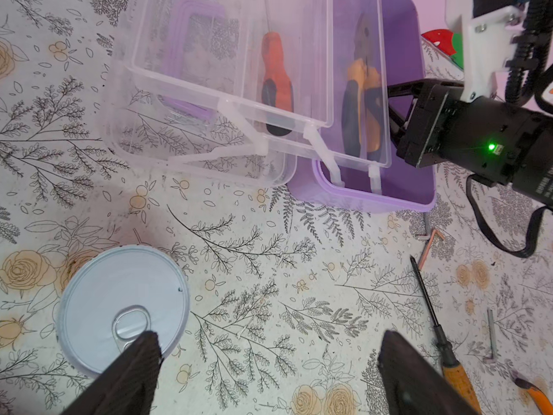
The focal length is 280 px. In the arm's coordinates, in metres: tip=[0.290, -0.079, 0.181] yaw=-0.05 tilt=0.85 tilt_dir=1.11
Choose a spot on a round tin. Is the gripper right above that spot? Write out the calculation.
Round tin: pixel (123, 304)
Going straight down, the gripper lands at: (186, 305)
Error right in the picture ≈ -0.047 m
Error up in the picture ≈ 0.007 m
Picture right, in the arm's axes = (cos(yaw), sin(yaw)) = (cos(-0.05), sin(-0.05)) = (0.999, -0.050)
Picture up, in the arm's axes = (-sin(yaw), cos(yaw)) = (0.050, 0.999)
Move = error right * picture right + error up * picture up = -0.047 * (0.999, -0.050) + 0.007 * (0.050, 0.999) = (-0.047, 0.009) m
Target = tip + move = (0.290, -0.079) + (-0.047, 0.009) = (0.243, -0.070) m
Length of the move = sqrt((-0.047)^2 + 0.009^2) = 0.048 m
Lined up (within 0.02 m)? 0.048 >= 0.02, so no
